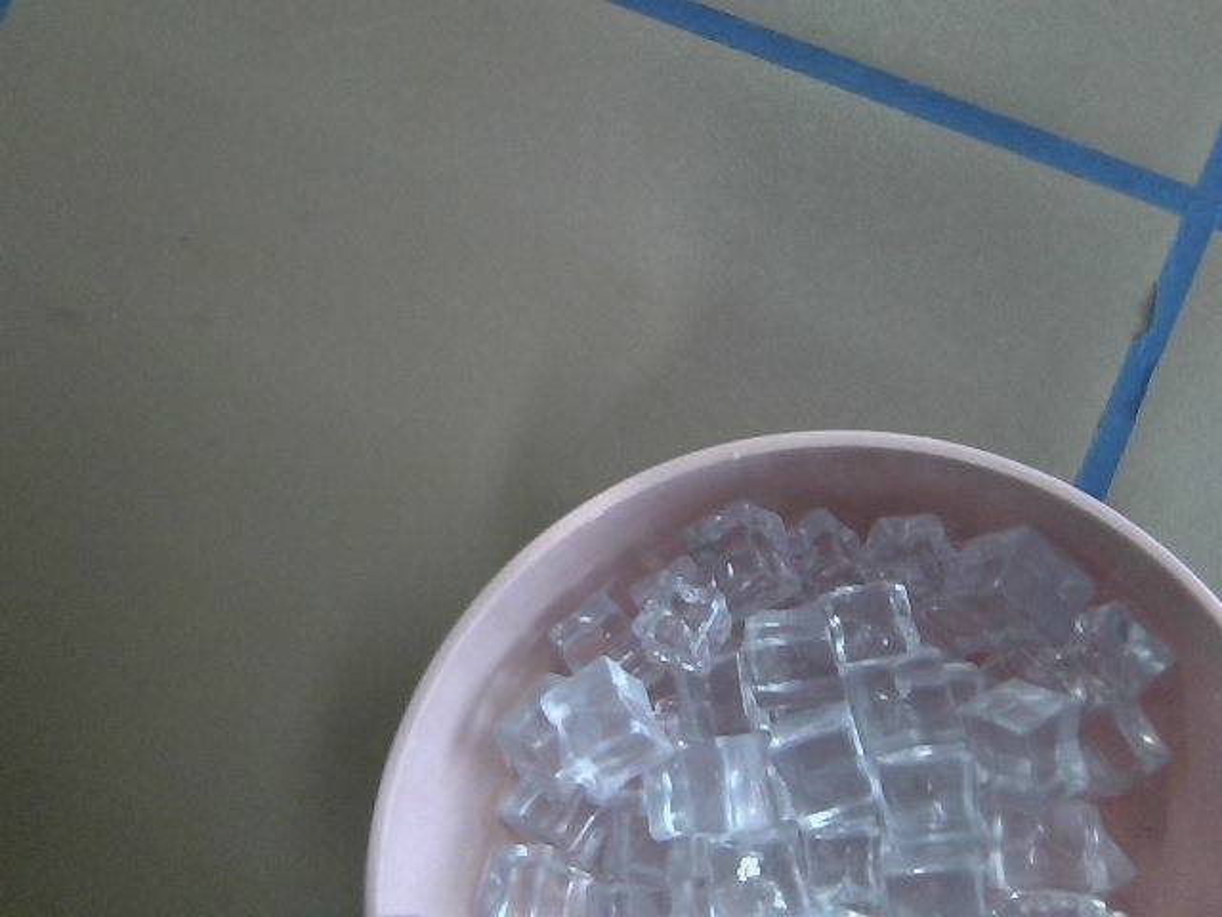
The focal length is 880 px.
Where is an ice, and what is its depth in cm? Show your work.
Position in the image: (613, 736)
Edges: (572, 676), (631, 776)
Apparent size = √((631 - 572)² + (776 - 676)²) = 116 px
Actual size ≈ 2.8 cm
Depth = focal length · actual size / apparent size = 880 · 2.8 / 116 = 21.2 cm
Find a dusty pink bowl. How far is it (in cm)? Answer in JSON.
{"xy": [434, 831], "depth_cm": 21.5}
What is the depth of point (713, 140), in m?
0.291
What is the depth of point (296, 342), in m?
0.297
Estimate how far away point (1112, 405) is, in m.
0.280
